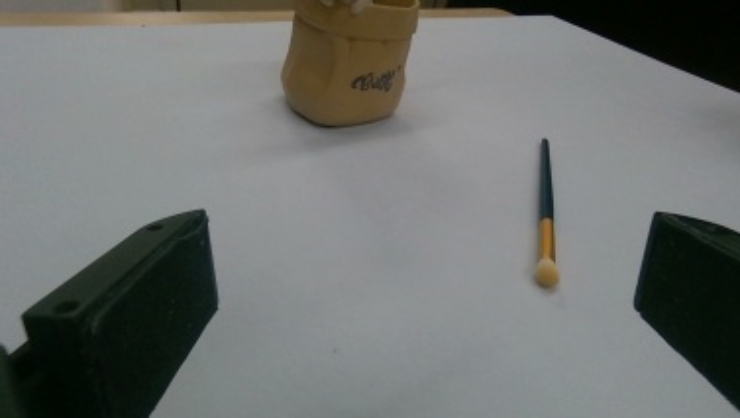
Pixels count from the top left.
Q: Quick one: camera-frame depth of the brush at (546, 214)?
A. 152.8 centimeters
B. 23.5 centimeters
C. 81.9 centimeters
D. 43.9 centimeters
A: B
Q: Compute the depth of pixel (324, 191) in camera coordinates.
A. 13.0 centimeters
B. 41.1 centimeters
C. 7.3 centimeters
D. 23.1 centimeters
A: D
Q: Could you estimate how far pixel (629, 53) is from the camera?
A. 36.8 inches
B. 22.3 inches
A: B
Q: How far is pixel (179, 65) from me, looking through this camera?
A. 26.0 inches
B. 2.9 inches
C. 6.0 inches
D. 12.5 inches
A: D
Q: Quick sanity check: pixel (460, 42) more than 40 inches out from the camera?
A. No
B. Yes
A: A
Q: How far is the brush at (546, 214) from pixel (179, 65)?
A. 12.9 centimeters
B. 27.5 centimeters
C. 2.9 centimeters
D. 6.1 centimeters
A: B
